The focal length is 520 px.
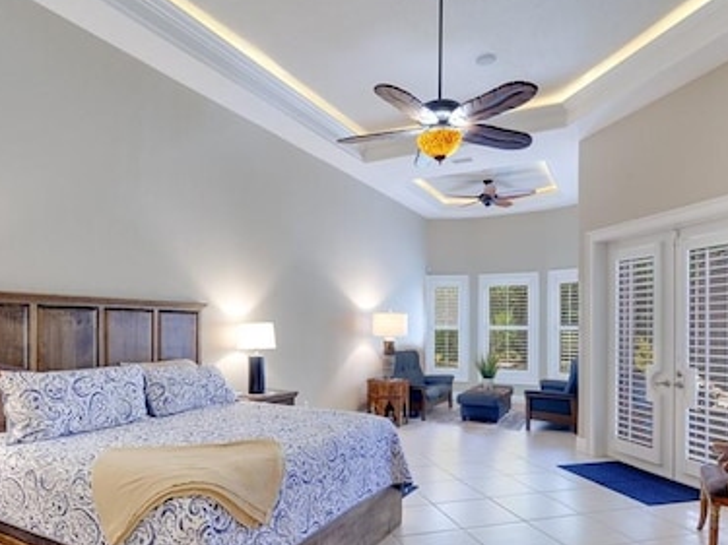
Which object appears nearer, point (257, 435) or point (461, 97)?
point (257, 435)

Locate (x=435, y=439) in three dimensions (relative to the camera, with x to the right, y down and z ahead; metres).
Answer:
(0.83, 1.97, 5.88)

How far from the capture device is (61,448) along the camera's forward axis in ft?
7.72

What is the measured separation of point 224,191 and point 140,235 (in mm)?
1000

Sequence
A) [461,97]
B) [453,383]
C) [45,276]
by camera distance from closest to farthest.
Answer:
[45,276]
[461,97]
[453,383]

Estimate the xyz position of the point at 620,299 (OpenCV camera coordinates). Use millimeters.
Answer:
(2457, 284, 4991)

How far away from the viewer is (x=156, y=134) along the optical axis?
410 cm

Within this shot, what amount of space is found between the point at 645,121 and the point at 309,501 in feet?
13.9

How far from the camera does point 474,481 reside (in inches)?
166

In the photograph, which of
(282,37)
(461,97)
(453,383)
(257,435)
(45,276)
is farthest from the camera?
(453,383)

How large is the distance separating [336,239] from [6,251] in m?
3.75

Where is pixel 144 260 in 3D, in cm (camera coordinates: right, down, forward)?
(-168, -7, 397)

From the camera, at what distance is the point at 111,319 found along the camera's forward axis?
143 inches

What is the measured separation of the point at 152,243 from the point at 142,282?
32 centimetres

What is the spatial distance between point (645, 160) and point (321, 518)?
4.04 metres

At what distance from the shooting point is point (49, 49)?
3425mm

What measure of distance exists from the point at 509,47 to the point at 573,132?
145 centimetres

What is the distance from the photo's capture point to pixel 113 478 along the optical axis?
6.35 feet

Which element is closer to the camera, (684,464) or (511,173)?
(684,464)

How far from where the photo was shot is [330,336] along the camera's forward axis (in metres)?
6.18

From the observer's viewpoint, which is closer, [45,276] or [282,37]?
[45,276]

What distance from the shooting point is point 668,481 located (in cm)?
426

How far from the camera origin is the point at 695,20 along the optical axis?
3.71 meters
